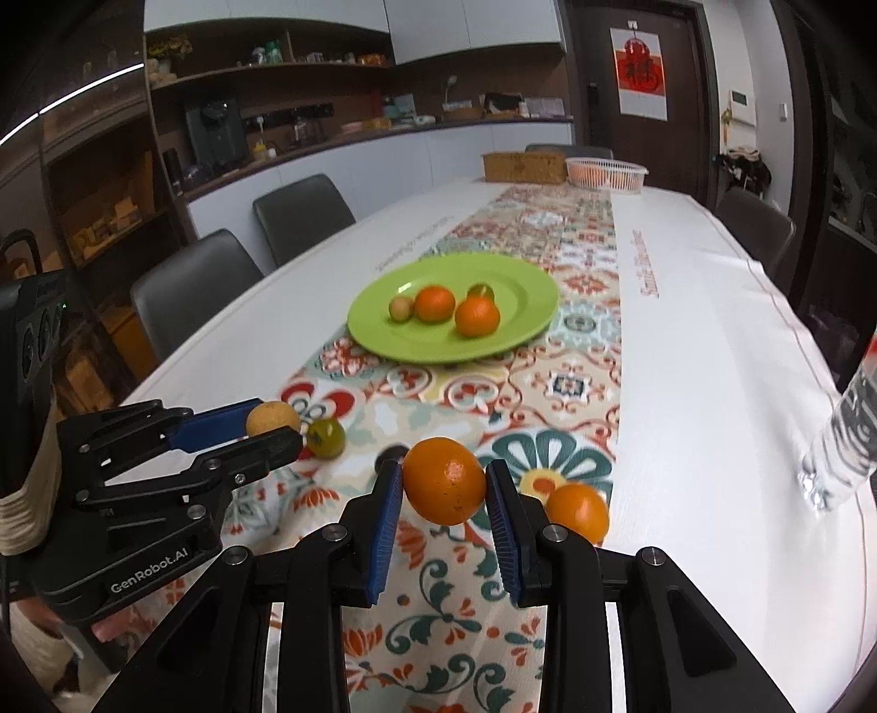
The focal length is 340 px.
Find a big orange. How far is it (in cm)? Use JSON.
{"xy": [433, 303], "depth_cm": 31.5}
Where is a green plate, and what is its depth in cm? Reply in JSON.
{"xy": [525, 293], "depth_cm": 34.1}
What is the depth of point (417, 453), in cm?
12.0
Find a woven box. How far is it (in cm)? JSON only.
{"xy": [504, 167], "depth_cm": 89.6}
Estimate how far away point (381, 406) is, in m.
0.262
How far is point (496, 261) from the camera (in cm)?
39.5
